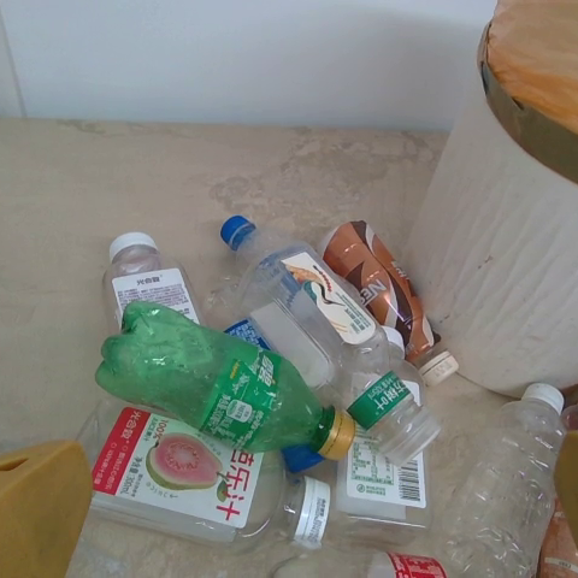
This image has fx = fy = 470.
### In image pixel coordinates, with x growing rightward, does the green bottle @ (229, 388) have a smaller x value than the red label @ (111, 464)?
no

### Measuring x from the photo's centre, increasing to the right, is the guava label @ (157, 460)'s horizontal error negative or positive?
negative

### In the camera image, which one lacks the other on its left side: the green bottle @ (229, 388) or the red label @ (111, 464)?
the red label

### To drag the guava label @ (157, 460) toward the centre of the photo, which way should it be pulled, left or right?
right

